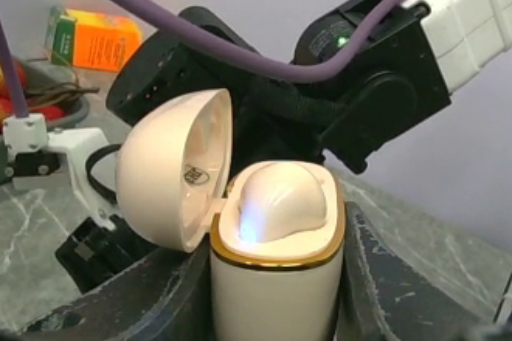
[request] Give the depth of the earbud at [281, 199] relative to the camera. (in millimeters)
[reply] 100 millimeters.
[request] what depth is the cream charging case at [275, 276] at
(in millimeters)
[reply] Approximately 93 millimeters.
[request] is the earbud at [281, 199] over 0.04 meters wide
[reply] no
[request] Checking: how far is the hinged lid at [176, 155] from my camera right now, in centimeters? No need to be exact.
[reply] Around 10 centimeters.
